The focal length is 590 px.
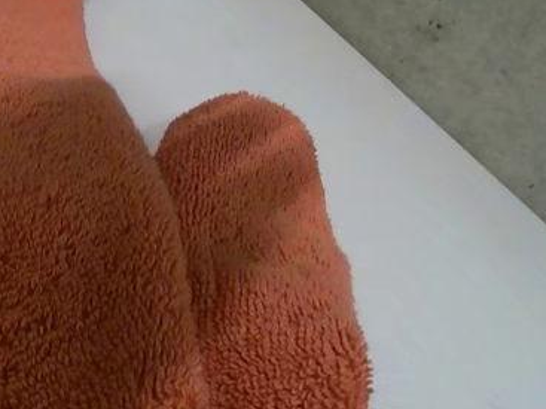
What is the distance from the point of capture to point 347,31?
0.676m

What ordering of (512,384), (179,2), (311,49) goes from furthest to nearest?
(311,49) → (179,2) → (512,384)

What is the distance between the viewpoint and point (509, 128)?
2.128 ft

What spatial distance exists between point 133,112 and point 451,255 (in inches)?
10.06

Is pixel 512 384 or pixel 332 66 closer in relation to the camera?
pixel 512 384

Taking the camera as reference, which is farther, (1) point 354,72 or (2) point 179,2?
(1) point 354,72

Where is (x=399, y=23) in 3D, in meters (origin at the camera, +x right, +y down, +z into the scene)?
(0.139, -0.201, 0.652)

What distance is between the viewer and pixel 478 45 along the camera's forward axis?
2.068 feet

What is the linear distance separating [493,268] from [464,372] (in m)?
0.151

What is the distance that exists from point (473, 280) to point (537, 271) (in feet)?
0.429

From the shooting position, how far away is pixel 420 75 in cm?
66.3

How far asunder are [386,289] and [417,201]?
0.138 meters

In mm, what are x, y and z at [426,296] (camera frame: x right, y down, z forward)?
(90, 54, 373)

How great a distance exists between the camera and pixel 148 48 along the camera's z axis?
1.174 ft

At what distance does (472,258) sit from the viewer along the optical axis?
1.512 feet

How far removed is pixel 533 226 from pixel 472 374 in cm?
32.5

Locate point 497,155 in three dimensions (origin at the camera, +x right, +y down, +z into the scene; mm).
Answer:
(239, -54, 662)

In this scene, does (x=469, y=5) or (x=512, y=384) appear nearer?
(x=512, y=384)

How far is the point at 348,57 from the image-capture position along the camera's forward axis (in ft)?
2.084

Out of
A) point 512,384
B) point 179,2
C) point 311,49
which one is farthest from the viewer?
point 311,49

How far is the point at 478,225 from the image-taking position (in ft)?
1.704

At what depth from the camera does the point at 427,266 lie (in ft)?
1.318

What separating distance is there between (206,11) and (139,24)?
0.335ft
